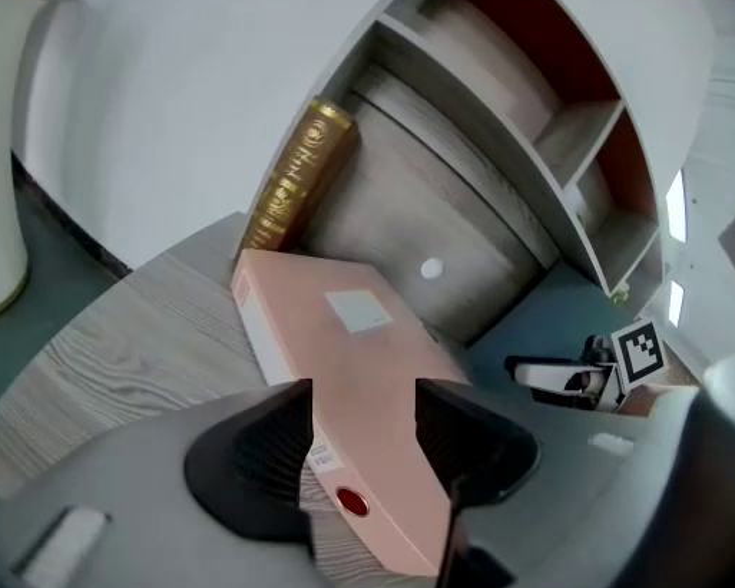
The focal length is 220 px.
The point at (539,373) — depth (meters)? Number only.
0.190
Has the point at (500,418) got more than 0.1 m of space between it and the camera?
Nope
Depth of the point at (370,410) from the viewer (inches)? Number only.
6.3
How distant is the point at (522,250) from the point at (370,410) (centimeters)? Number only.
45.2
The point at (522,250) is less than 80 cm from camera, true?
Yep
